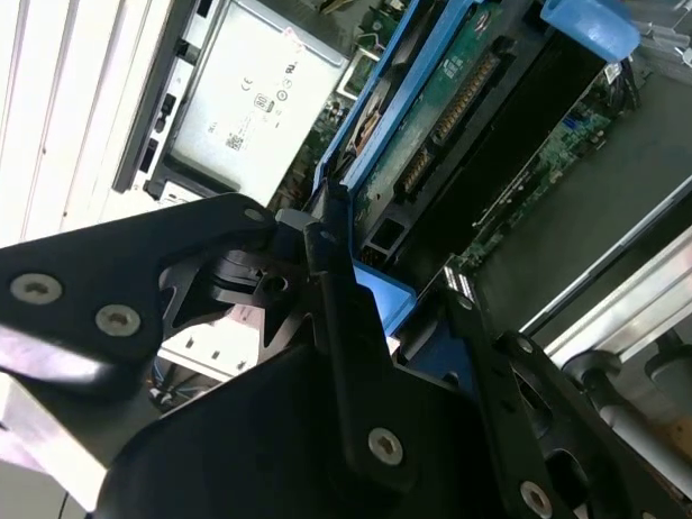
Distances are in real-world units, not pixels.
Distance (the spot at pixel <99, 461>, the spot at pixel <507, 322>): 385 mm
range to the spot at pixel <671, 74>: 361 mm
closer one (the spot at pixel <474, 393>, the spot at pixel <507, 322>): the spot at pixel <474, 393>
